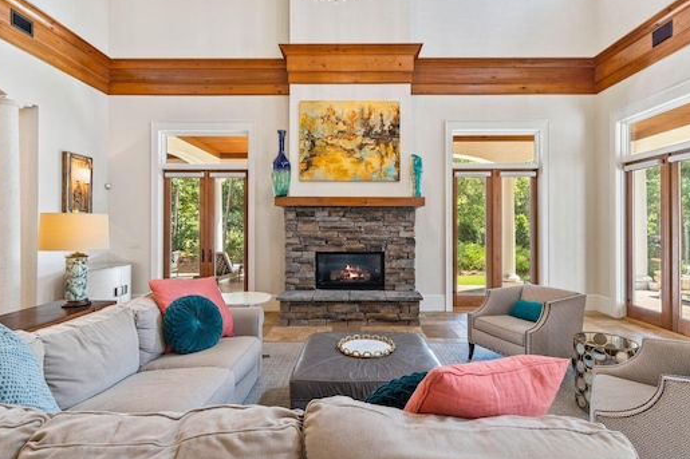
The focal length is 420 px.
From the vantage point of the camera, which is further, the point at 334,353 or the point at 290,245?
the point at 290,245

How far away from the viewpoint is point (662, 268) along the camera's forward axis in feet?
16.5

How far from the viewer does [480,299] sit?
249 inches

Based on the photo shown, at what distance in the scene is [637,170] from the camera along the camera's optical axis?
18.0 feet

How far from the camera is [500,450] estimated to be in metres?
0.92

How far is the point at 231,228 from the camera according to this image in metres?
6.42

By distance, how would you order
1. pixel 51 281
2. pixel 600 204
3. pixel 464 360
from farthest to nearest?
pixel 600 204 > pixel 51 281 > pixel 464 360

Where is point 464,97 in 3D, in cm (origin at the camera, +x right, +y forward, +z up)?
(179, 616, 198)

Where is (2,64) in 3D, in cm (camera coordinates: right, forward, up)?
(-350, 428, 169)

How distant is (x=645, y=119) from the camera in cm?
532

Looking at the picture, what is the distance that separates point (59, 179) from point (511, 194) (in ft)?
20.3

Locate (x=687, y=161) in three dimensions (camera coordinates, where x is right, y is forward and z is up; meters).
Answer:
(3.86, 4.61, 0.77)

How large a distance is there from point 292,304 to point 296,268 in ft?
1.85

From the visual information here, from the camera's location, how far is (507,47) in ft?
20.0

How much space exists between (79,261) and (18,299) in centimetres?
173

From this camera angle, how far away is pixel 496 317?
3.95m

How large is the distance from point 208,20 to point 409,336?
546 centimetres

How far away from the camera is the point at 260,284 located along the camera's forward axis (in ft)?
20.6

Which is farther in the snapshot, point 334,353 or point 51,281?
point 51,281

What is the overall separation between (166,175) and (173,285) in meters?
3.75

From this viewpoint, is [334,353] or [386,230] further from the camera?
[386,230]

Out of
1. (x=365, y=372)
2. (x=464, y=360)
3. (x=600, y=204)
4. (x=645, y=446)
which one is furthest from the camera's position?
(x=600, y=204)

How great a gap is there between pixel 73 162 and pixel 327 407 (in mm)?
5725
